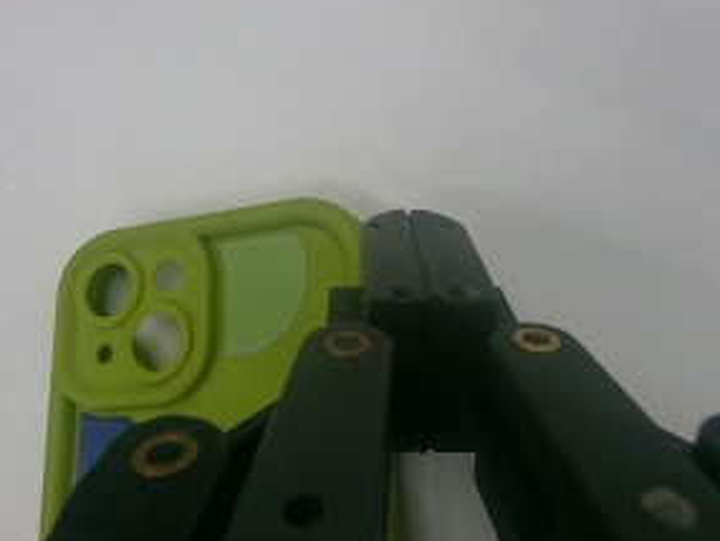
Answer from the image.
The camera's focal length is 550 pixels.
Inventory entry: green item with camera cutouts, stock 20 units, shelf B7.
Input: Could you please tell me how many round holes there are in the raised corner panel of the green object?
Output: Four
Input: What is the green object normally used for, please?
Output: Protecting a phone
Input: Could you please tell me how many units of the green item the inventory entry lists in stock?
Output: The entry lists 20 units in stock.
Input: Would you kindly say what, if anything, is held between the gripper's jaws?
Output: Nothing
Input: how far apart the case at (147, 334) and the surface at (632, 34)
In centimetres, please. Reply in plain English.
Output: The distance of the case at (147, 334) from the surface at (632, 34) is about 12.0 centimetres.
